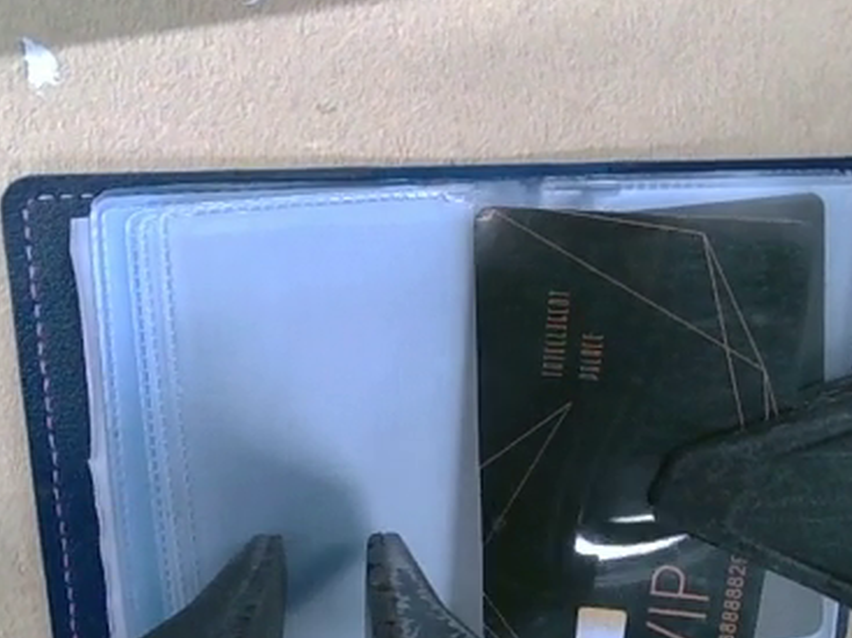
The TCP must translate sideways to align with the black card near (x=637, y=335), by 0.054 metres right.
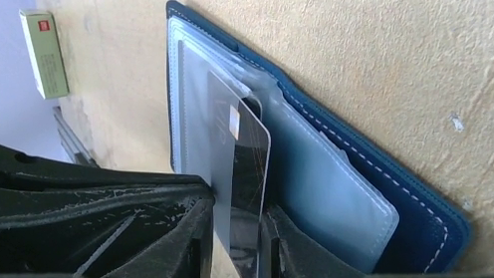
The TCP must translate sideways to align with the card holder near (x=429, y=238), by 0.048 metres right.
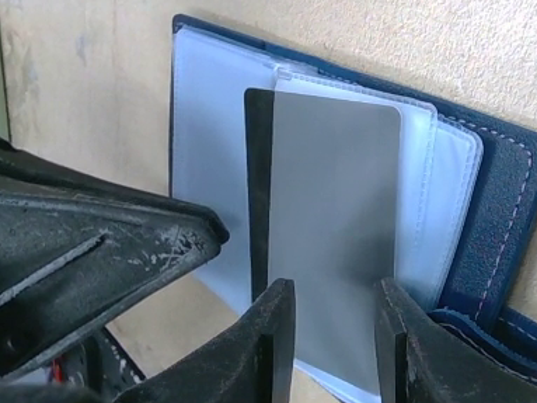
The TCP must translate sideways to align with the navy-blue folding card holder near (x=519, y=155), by 0.039 metres right.
